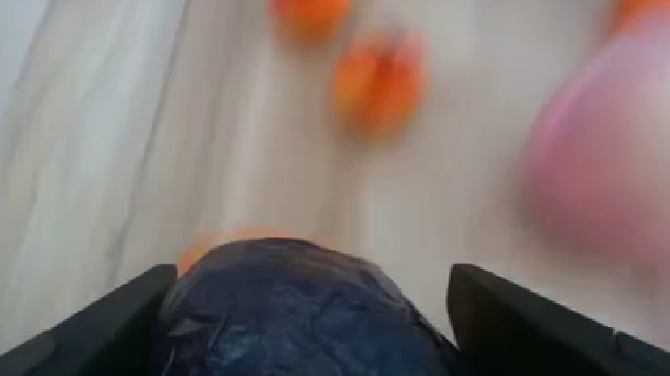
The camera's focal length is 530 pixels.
From pixel (68, 206) to the dark plum located at (304, 370) it is 12.7 cm.
Of pixel (96, 4) and the dark plum located at (304, 370), the more remote from the camera is pixel (96, 4).
The distance between the lens and pixel (219, 303) is 8.1 cm.
The range from the camera to pixel (68, 206) is 16.7 cm.
Pixel (266, 109) appears at a camera distance of 19.3 cm.
Pixel (169, 91) is at a depth of 19.1 cm.
